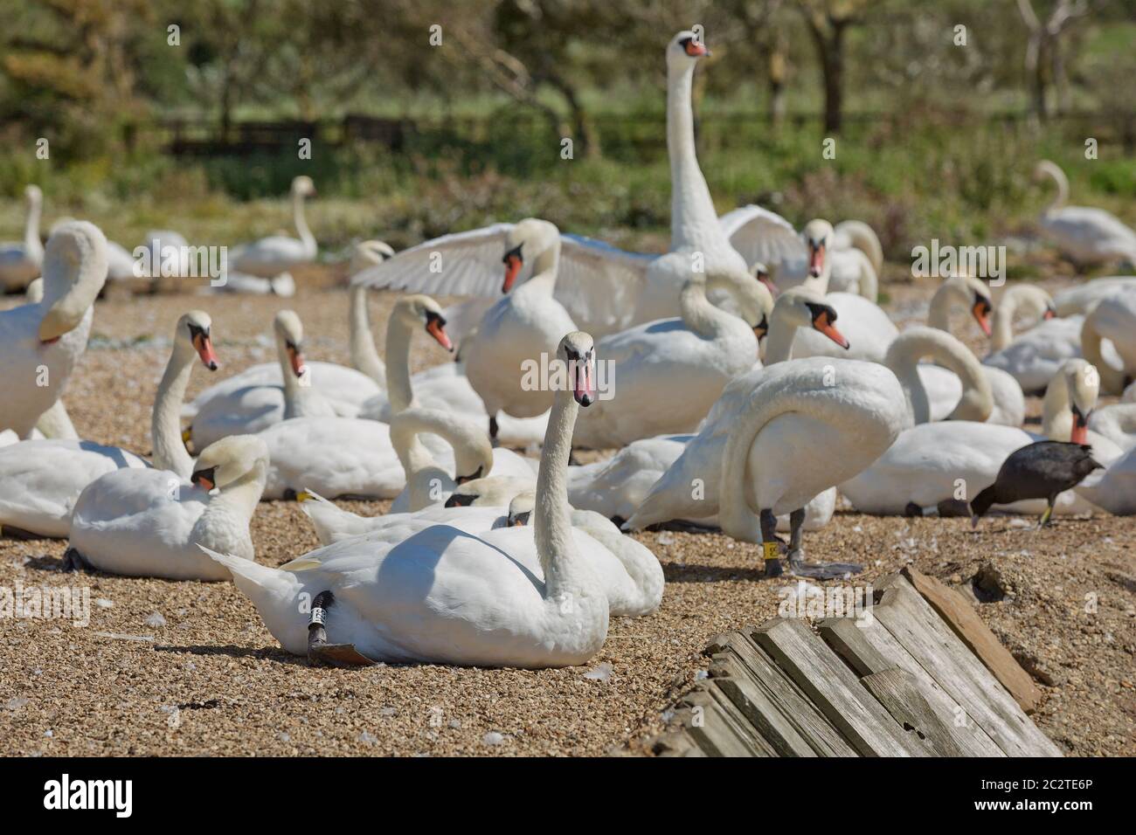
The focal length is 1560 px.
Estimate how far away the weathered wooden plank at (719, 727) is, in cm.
406.6
